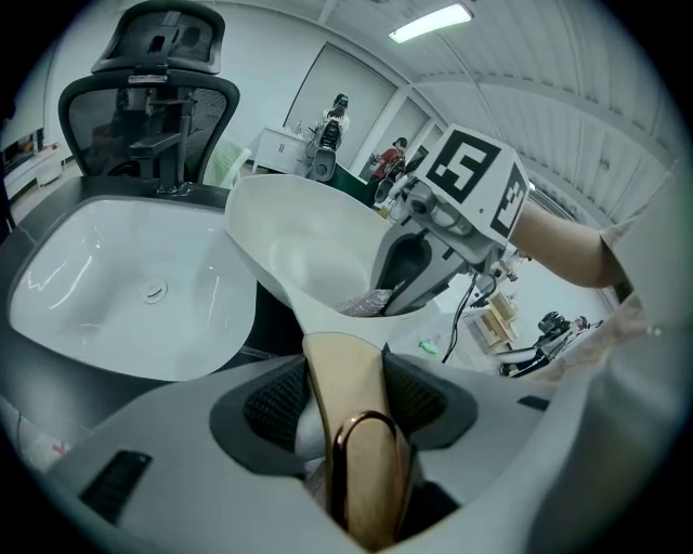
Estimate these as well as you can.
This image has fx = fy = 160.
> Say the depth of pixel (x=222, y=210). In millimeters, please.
About 266 millimeters.
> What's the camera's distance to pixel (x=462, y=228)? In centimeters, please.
About 11.4 centimeters.
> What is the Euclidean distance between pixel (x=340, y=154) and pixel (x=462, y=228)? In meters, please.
About 3.655 meters.
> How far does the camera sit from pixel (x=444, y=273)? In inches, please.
About 5.2 inches.
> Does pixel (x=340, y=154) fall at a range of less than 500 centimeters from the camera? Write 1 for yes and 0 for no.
1
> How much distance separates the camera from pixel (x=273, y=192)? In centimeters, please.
About 23.8 centimeters.
